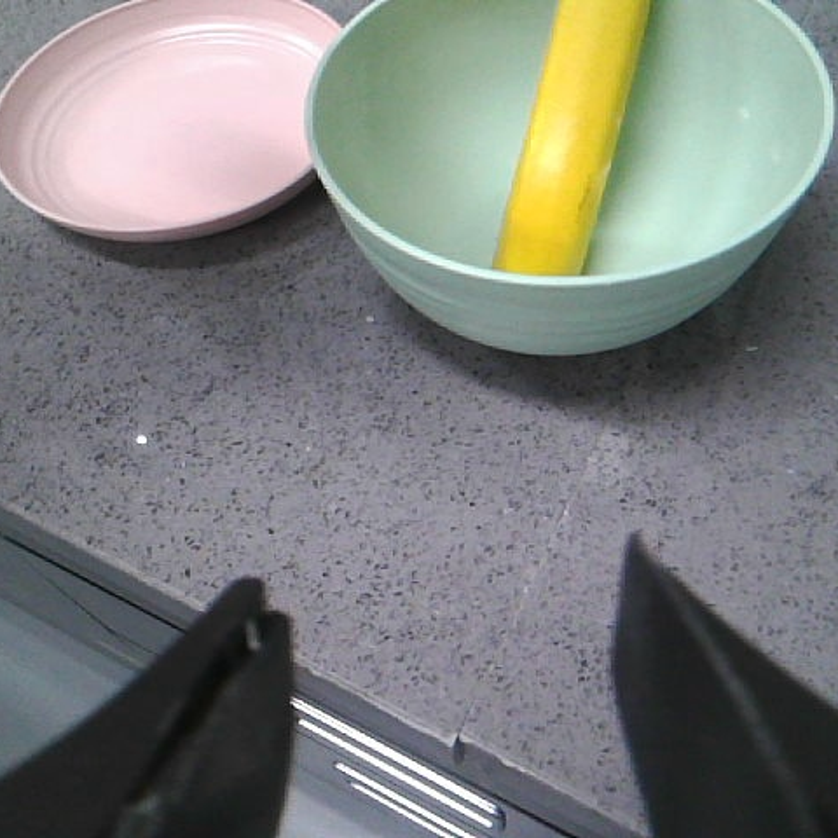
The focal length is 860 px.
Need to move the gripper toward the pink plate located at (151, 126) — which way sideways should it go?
left
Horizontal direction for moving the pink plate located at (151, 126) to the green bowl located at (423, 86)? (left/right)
right
